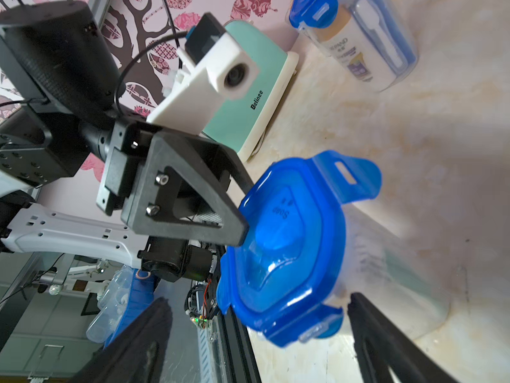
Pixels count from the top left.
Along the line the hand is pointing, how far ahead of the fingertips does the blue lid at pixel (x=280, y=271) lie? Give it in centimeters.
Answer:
About 1.4 centimeters
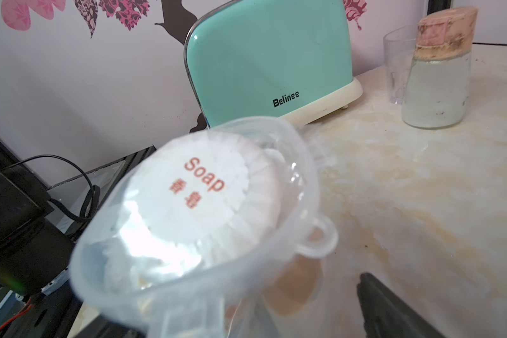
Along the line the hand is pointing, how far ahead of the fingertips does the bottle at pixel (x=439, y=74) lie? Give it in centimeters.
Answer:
About 19.3 centimeters
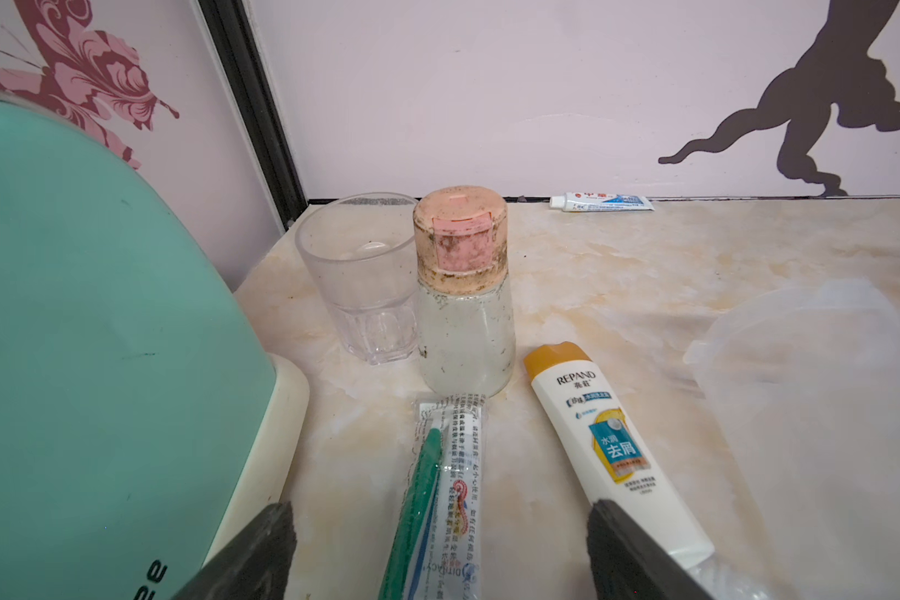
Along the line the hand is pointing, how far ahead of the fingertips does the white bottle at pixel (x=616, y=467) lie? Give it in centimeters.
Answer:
About 6.2 centimeters
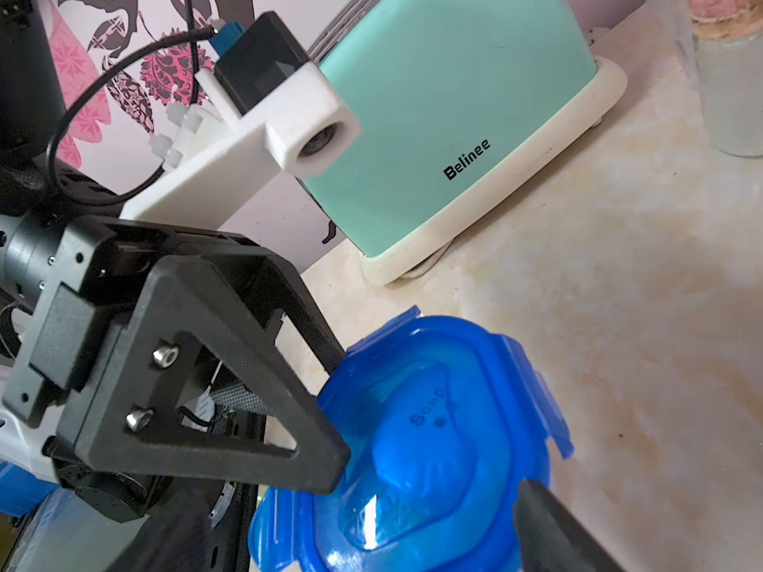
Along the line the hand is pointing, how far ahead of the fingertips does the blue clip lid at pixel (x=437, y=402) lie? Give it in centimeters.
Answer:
About 4.2 centimeters
